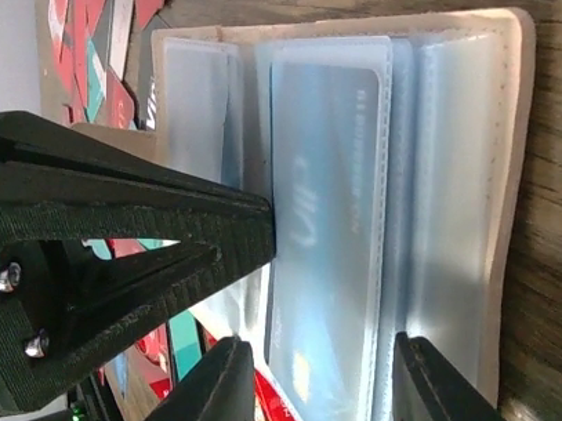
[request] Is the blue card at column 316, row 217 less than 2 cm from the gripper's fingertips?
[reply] no
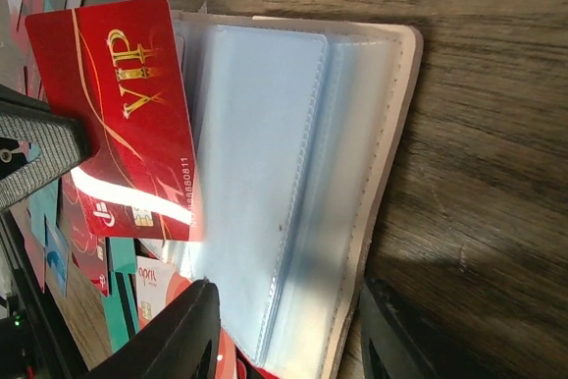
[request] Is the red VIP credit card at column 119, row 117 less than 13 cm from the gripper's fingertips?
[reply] yes
